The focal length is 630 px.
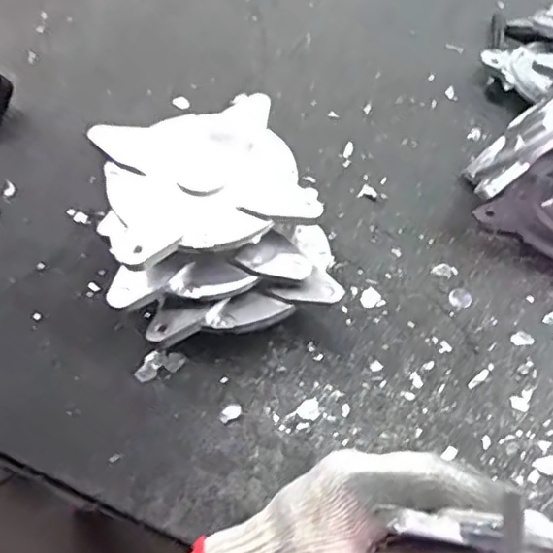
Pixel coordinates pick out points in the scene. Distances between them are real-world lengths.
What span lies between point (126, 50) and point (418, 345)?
44.4cm

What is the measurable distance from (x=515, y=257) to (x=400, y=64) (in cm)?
26.8

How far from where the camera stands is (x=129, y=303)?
18.28 inches

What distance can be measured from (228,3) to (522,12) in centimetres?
33.7

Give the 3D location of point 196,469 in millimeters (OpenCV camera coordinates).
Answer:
(-53, 134, 439)

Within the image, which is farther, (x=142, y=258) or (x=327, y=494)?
(x=142, y=258)

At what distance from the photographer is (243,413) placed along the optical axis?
460 millimetres

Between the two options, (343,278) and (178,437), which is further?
(343,278)

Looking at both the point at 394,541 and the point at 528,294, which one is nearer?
the point at 394,541

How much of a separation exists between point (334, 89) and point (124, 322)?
326 millimetres

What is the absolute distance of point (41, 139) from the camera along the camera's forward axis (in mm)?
633

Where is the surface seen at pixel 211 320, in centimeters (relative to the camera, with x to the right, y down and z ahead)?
(-4.5, 3.4, 47.2)

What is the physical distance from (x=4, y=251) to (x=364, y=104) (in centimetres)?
35.5

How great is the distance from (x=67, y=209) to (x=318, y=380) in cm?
26.7

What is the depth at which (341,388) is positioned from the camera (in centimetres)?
46.6

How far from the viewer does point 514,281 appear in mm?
511

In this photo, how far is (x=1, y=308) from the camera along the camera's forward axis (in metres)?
0.53

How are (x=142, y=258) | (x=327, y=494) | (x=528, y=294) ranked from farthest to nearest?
(x=528, y=294) → (x=142, y=258) → (x=327, y=494)

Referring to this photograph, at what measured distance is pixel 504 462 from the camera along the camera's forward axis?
0.42 metres

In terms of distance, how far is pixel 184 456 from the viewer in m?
0.45

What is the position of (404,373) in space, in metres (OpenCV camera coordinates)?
(0.098, 0.075, 0.468)

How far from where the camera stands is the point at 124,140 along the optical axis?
51.4 cm

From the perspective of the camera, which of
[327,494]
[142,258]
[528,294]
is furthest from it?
[528,294]
